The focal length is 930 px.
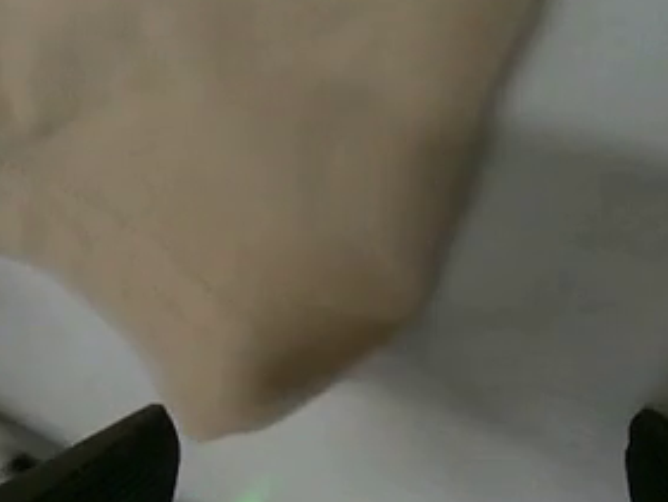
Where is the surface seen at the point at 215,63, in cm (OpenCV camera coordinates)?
(-1.8, -3.0, 15.4)

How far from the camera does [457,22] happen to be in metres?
0.12

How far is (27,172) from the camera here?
216 millimetres

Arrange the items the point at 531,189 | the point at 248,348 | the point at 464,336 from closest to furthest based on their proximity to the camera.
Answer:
1. the point at 531,189
2. the point at 464,336
3. the point at 248,348

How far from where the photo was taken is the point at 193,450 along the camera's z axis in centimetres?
26.9

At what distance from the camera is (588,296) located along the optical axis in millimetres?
130

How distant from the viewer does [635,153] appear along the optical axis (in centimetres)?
11.1

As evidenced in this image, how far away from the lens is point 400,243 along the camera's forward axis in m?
0.15

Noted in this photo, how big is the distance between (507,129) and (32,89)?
110mm

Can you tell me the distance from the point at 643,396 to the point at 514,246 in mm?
30

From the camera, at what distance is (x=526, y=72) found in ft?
0.38

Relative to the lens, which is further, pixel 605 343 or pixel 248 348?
pixel 248 348

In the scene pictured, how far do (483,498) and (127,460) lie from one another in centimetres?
8.3

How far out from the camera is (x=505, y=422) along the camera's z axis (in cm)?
16.2

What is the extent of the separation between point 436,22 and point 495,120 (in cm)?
1.5

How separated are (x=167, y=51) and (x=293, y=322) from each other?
5.3 centimetres

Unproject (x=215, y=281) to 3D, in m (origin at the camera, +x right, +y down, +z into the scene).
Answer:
(-0.023, 0.006, 0.189)

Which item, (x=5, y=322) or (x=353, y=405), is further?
(x=5, y=322)

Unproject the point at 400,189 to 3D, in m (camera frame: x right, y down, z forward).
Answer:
(0.010, -0.009, 0.142)

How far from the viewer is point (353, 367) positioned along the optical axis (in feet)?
0.60

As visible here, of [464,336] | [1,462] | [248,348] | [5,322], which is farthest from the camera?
[1,462]

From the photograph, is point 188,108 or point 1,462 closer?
point 188,108
